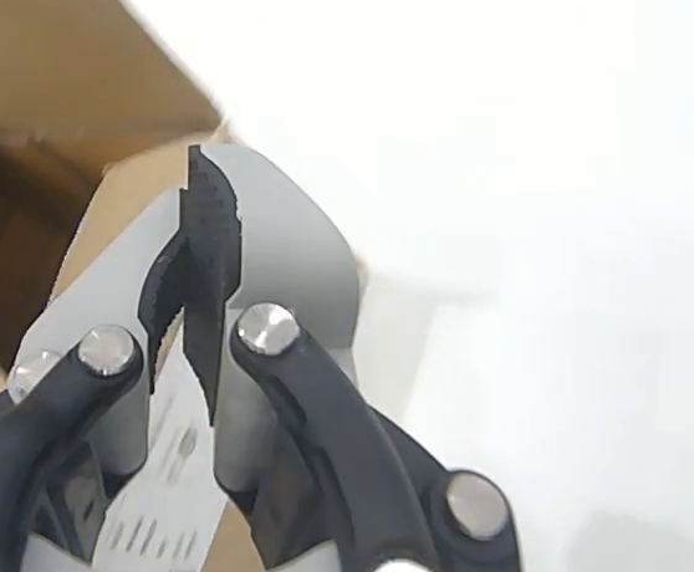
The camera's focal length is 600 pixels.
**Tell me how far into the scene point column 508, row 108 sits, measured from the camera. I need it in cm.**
37.2cm

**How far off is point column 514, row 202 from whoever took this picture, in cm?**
35.2cm

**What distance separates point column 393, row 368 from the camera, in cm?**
34.7cm

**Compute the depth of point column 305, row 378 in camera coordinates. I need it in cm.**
8.4cm

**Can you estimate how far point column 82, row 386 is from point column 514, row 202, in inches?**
12.1in

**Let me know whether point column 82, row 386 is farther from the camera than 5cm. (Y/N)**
Y

